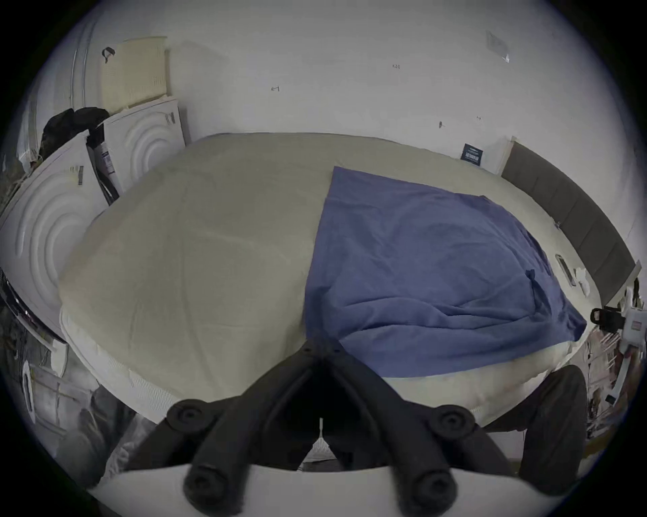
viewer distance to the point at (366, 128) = 905 millimeters
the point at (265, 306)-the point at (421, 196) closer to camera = the point at (265, 306)
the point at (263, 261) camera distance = 250 millimeters
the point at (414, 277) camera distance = 245 millimeters
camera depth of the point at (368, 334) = 180 millimeters
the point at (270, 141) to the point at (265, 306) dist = 767 millimeters
